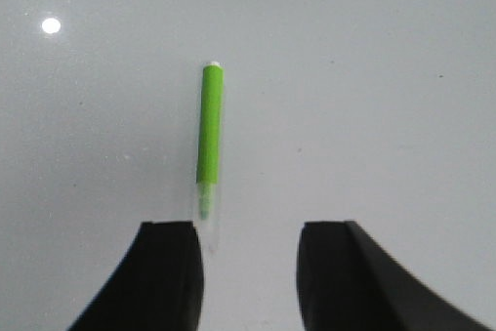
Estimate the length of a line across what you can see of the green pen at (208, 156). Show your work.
Actual size ≈ 13.7 cm
Opposite edges: (205, 237), (212, 61)
Apparent size = √((212 - 205)² + (237 - 61)²) = 176 px
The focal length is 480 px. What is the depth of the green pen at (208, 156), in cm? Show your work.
Distance = focal length × actual size / apparent size = 480 × 13.7 / 176 = 37.4 cm
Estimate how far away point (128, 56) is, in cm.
38.1
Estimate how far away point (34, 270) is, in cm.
32.5
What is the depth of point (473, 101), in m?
0.415
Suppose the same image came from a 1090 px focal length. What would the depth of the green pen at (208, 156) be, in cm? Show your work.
Distance = focal length × actual size / apparent size = 1090 × 13.7 / 176 = 84.8 cm
